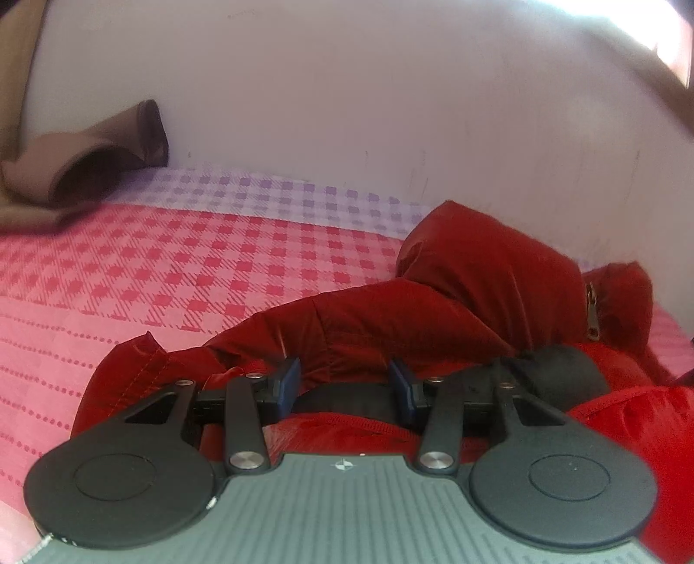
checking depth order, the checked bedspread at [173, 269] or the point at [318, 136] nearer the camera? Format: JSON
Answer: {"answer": "checked bedspread at [173, 269]"}
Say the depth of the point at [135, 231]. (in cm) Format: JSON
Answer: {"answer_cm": 26.5}
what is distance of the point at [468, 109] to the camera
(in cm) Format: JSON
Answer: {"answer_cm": 33.5}
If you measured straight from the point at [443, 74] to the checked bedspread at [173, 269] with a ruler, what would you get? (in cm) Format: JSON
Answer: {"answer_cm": 36.4}
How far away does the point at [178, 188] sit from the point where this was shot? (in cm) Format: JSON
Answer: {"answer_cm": 34.6}
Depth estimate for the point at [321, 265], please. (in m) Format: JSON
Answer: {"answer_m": 0.288}
